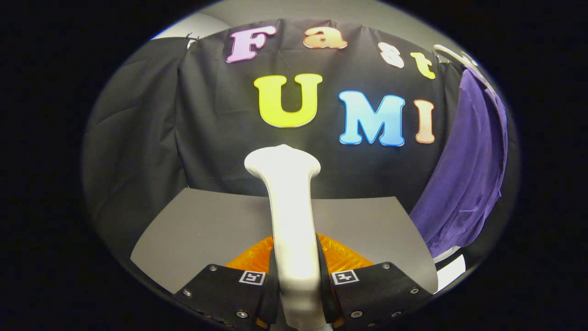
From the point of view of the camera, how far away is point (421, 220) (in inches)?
9.49

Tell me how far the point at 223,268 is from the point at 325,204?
25.3 cm

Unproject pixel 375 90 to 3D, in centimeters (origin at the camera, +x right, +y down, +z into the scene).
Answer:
(38.3, -45.5, 56.5)

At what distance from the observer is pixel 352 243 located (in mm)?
203

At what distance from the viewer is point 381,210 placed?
0.866 ft

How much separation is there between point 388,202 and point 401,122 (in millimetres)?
610

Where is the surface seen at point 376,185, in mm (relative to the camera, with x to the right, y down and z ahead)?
(453, 93, 787)

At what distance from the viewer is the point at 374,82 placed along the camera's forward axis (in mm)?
545

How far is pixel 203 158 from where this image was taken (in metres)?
0.698

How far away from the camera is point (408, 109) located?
1.900 feet

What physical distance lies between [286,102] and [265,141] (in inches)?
9.10

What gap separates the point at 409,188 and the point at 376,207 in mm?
763

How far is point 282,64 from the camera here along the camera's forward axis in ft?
1.753

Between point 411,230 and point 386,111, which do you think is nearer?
point 411,230

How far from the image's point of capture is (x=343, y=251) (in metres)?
0.096

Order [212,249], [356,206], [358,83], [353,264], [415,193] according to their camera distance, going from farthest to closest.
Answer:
[415,193]
[358,83]
[356,206]
[212,249]
[353,264]

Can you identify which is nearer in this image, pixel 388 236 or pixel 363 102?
pixel 388 236
